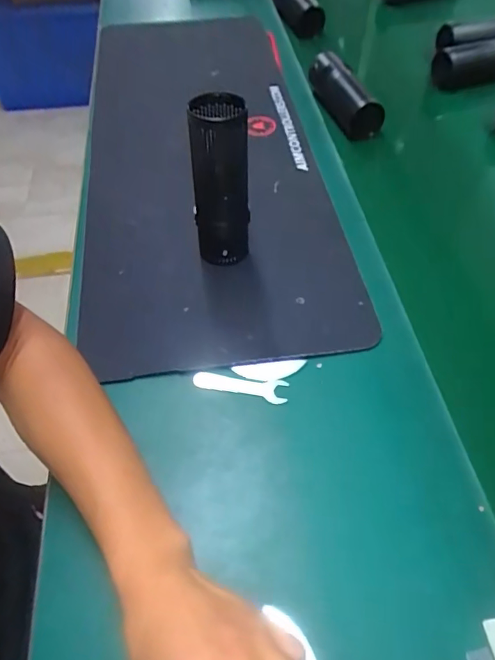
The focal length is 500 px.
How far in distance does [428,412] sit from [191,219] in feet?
0.987

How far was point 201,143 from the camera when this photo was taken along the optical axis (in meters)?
0.458

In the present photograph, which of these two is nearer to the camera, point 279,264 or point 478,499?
point 478,499

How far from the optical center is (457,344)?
4.020ft

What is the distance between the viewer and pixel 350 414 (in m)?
0.449

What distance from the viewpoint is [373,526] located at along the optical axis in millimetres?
393

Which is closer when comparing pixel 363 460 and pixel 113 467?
pixel 113 467

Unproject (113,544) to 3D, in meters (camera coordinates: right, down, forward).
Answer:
(-0.088, 0.140, 0.329)

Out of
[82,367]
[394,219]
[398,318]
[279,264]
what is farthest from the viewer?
[394,219]

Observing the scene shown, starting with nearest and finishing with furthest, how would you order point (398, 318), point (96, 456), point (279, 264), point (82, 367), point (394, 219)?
point (96, 456) → point (82, 367) → point (398, 318) → point (279, 264) → point (394, 219)

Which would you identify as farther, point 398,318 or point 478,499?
point 398,318

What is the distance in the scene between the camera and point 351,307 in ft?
1.676

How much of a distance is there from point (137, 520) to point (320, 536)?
145 millimetres

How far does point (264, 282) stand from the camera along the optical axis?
555 millimetres

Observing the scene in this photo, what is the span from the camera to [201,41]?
2.961 ft

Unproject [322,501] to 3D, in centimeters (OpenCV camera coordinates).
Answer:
(6.1, 13.9, 40.7)

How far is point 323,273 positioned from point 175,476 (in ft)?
0.860

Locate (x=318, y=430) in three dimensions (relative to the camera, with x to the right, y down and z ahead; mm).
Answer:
(63, 88, 440)

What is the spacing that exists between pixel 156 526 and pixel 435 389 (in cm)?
27.1

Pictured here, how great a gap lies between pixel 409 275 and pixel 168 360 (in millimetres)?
779

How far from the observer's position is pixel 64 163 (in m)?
0.678

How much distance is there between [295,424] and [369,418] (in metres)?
0.066

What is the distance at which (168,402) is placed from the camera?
44.7 centimetres
